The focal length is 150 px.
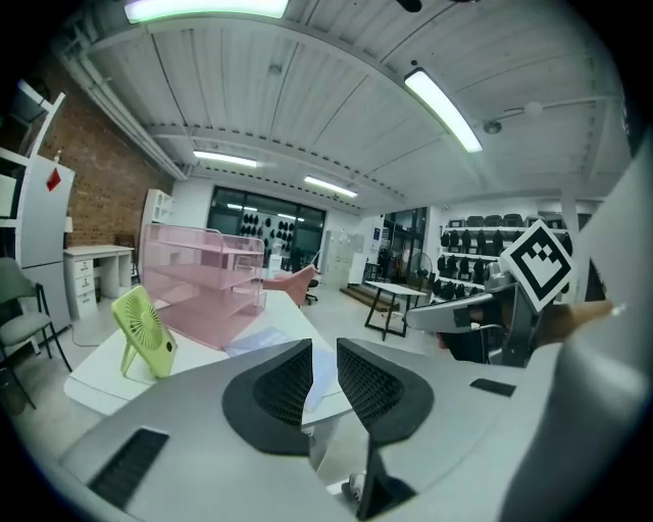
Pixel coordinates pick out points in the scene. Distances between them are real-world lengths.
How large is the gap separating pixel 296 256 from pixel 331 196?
2429mm

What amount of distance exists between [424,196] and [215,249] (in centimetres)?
420.7

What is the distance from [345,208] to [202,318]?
5.016 m

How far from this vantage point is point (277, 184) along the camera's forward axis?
4.019 m

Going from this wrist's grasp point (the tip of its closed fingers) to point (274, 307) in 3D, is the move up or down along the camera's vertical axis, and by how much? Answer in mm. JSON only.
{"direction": "down", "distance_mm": 145}

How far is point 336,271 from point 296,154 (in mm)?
3240

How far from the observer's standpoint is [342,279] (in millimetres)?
4735

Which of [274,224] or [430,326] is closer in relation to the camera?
[430,326]

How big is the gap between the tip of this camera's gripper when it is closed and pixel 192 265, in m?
0.360

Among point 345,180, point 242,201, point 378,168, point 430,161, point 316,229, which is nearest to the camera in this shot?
point 430,161

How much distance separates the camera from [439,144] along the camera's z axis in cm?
155.9

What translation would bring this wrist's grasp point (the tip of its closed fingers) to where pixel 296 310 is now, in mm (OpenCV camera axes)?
(-136, 163, 586)

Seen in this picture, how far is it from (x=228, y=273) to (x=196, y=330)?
0.568 feet

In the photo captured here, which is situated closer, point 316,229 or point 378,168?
point 378,168

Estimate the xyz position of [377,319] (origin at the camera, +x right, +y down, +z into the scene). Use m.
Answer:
(0.988, 1.044, 2.716)

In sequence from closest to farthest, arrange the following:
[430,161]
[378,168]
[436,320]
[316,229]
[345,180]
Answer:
[436,320], [430,161], [378,168], [345,180], [316,229]

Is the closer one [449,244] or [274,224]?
[449,244]

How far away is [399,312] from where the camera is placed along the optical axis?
3402mm

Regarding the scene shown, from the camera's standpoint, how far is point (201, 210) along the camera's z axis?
10.929ft

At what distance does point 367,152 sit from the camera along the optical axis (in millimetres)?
2219

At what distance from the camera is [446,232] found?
2.185 metres

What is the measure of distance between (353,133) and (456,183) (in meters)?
2.208

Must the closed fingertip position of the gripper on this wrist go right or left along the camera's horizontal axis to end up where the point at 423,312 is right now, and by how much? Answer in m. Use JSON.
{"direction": "right", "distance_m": 0.106}

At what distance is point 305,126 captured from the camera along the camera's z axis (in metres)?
1.828

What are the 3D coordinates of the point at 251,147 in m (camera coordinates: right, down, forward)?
(-1.217, -1.966, 2.103)

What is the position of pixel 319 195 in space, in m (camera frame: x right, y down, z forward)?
(-0.127, -2.127, 4.552)

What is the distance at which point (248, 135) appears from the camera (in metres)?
2.020
